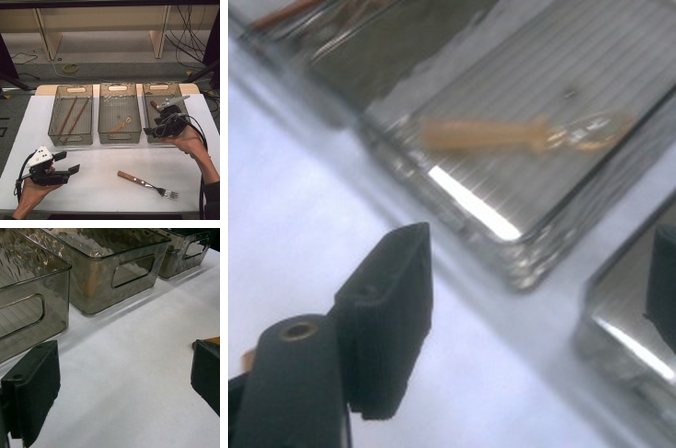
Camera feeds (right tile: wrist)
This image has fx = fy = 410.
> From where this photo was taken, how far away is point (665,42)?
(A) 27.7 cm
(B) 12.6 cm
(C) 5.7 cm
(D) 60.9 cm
A
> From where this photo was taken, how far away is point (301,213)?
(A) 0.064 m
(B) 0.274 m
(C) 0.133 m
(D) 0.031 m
B
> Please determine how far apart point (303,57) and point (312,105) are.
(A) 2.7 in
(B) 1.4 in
A
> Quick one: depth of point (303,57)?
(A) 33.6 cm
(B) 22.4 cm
A
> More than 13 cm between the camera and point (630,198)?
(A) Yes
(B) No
A
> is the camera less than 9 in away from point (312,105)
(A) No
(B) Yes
A
